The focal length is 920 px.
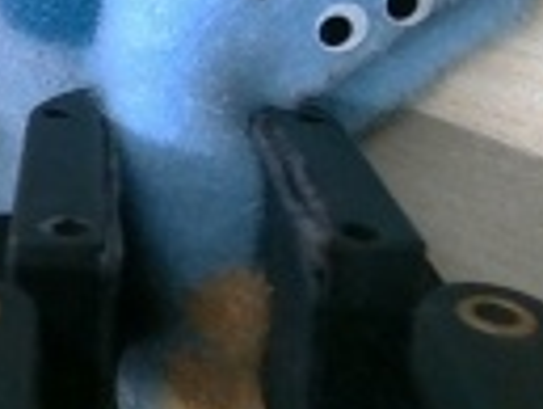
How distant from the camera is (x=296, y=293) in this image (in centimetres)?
7.7

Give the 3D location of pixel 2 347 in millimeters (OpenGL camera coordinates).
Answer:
(-18, -9, -59)

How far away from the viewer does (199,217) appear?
8.7cm

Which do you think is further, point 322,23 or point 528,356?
point 322,23

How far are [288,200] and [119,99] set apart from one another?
28mm

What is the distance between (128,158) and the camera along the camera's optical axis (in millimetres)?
89

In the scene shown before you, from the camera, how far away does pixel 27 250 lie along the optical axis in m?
0.067

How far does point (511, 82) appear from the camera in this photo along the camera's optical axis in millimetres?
105

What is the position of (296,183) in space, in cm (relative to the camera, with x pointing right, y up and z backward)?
(0.2, 0.2, -8.1)

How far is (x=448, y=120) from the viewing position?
0.107 metres

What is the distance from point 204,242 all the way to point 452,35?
38mm

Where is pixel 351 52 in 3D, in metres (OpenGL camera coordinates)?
(0.007, 0.015, -0.090)

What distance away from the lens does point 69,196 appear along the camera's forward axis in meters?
0.074

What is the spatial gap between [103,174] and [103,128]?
11 mm

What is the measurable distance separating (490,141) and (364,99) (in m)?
0.016

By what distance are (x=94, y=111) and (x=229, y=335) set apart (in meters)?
0.027

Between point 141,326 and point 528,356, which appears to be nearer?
point 528,356

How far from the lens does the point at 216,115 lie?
0.288 feet

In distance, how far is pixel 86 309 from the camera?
0.068m
